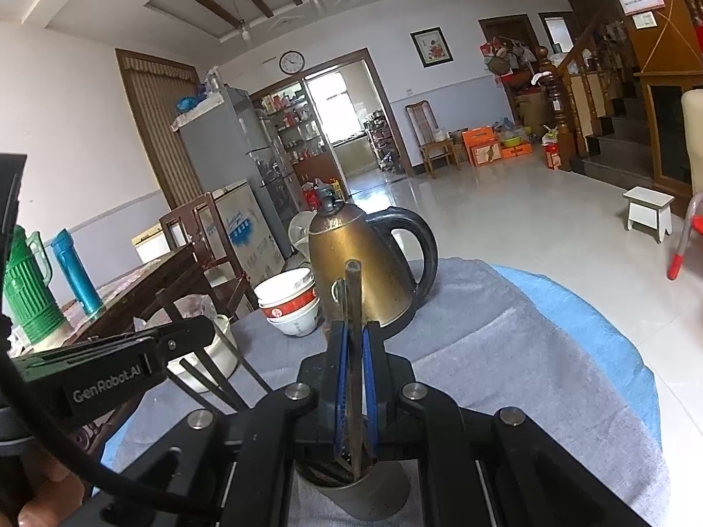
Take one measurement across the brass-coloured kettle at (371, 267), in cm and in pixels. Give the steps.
True size ~ 20.7 cm
Opposite edges: (309, 250), (432, 284)
Size in the image = sqrt((432 - 309)**2 + (284 - 250)**2) = 128 px
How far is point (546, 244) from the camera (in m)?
1.626
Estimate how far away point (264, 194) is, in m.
2.867
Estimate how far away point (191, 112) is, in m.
2.586
